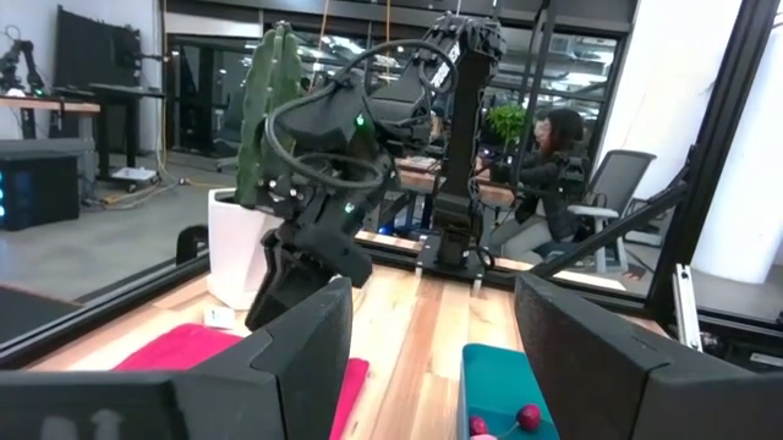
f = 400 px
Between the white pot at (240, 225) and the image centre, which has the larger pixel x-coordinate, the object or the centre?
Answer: the centre
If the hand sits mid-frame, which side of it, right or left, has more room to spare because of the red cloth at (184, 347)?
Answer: right
